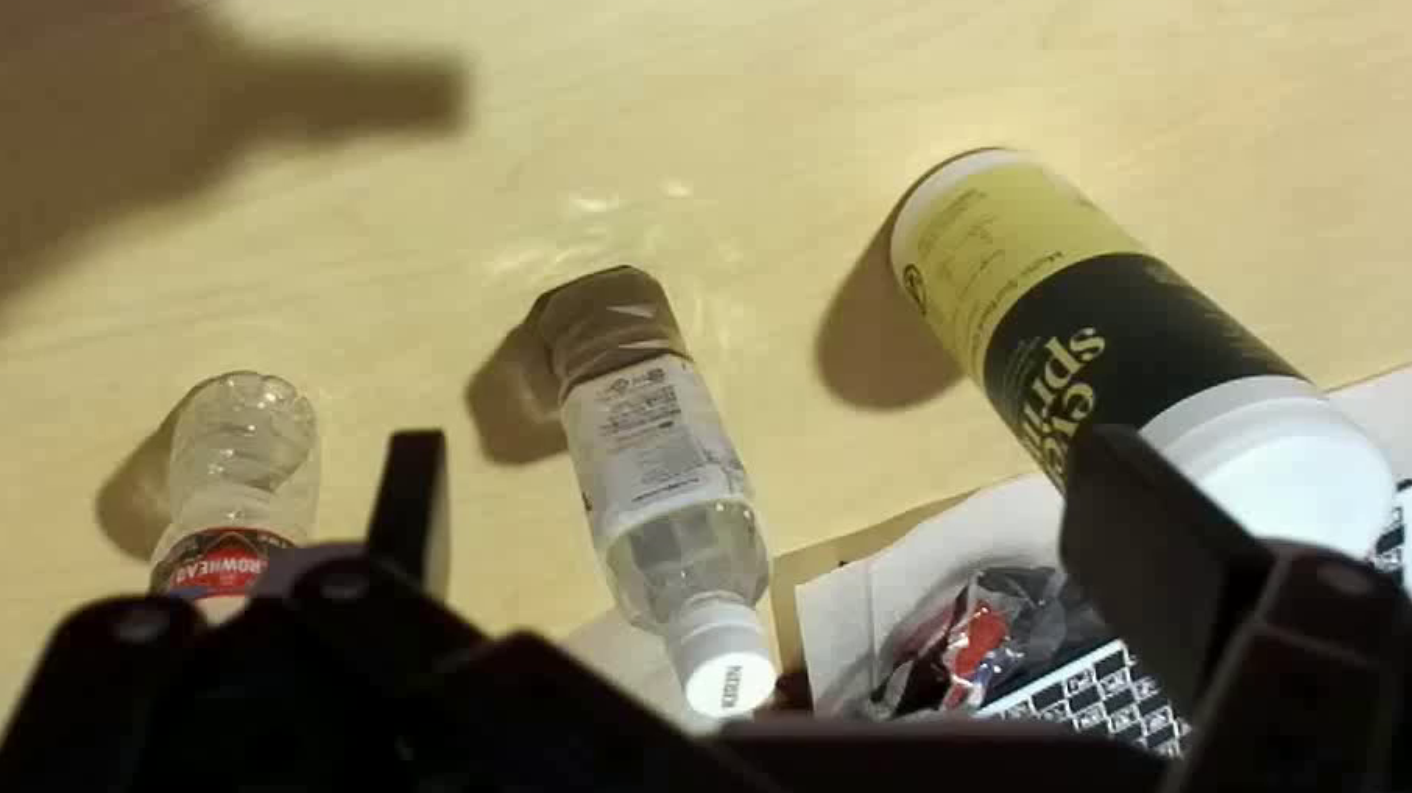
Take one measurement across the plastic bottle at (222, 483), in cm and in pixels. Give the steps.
True size ≈ 6.1 cm
Edges: (166, 479), (317, 492)
Apparent size = sqrt((317 - 166)^2 + (492 - 479)^2) = 152 px
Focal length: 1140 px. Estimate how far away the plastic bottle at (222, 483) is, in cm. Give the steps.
Depth = focal length * true size / apparent size = 1140 * 6.1 / 152 = 45.8 cm
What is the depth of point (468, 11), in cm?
44.5
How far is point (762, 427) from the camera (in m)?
0.581
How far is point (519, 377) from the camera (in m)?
0.542
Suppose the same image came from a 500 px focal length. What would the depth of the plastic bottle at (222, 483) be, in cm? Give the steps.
Depth = focal length * true size / apparent size = 500 * 6.1 / 152 = 20.1 cm
